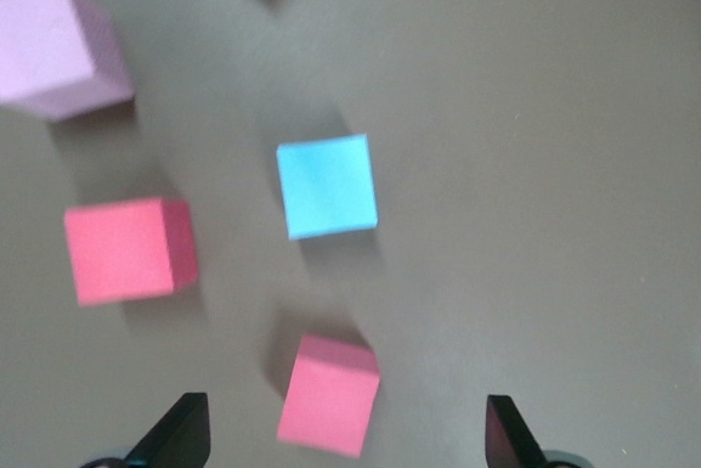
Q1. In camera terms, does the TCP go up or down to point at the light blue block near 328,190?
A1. up

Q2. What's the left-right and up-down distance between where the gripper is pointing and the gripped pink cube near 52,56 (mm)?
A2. left by 193 mm / up by 167 mm

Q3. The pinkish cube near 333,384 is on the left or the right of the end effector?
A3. left

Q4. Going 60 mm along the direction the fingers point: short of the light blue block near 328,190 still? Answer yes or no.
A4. yes

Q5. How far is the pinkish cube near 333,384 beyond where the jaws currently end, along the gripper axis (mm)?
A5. 152 mm

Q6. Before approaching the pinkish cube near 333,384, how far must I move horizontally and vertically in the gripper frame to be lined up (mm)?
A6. left by 19 mm / down by 47 mm

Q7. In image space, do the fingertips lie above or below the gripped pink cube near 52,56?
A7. below

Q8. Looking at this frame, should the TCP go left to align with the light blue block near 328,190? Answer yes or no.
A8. yes

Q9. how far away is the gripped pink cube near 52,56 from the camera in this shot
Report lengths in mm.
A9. 292 mm

